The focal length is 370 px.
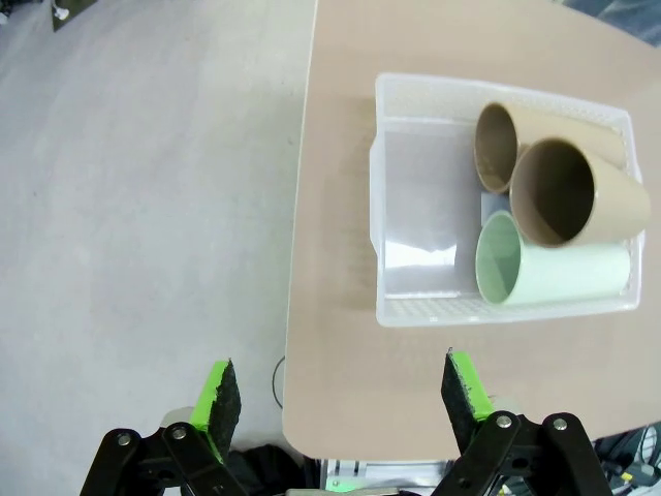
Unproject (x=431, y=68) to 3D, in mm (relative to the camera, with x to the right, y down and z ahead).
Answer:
(112, -203, 368)

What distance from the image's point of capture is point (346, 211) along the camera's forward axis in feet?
1.218

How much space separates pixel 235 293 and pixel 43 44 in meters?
1.590

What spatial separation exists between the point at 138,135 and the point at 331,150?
1.162 m

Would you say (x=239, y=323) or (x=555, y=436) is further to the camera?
(x=239, y=323)

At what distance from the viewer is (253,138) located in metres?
1.221

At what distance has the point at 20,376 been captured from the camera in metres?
1.227

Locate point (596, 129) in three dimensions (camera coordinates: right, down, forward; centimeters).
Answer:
(27.7, -12.8, 30.4)

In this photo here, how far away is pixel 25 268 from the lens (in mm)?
1227

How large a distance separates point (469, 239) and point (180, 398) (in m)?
1.229

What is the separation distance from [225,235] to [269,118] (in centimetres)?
42.6

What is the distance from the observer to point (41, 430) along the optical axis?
1.229 m

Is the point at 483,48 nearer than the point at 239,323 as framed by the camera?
Yes

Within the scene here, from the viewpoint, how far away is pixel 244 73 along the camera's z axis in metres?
1.223

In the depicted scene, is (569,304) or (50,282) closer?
(569,304)

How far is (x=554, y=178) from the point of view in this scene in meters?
0.287

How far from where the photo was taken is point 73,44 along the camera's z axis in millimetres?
1231

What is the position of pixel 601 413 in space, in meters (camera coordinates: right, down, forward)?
(0.362, 0.213, 0.371)

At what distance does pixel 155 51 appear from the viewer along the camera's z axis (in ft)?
4.031

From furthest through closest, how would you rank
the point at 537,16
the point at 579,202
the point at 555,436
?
the point at 537,16, the point at 579,202, the point at 555,436

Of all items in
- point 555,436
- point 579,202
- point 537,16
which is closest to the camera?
point 555,436

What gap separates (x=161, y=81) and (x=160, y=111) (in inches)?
5.11

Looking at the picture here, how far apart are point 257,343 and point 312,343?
2.963 ft
